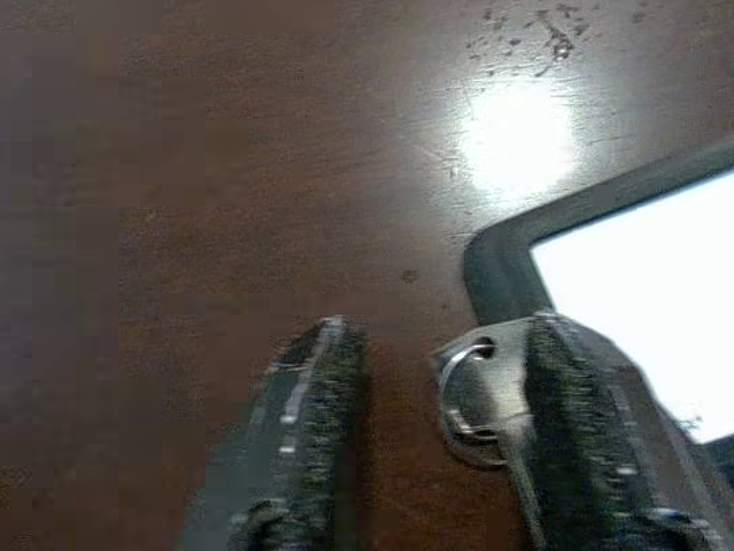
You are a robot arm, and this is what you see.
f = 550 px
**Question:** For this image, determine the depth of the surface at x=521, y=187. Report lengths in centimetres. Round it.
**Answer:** 13 centimetres.

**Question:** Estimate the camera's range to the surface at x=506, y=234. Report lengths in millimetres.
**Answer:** 121 millimetres.

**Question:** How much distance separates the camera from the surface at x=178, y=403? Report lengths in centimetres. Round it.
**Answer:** 13 centimetres.

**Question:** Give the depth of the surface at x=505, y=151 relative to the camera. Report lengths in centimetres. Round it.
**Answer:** 13 centimetres.

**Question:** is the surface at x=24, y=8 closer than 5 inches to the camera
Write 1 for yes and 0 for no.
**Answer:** 0

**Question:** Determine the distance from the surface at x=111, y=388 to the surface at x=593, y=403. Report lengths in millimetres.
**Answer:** 108 millimetres.

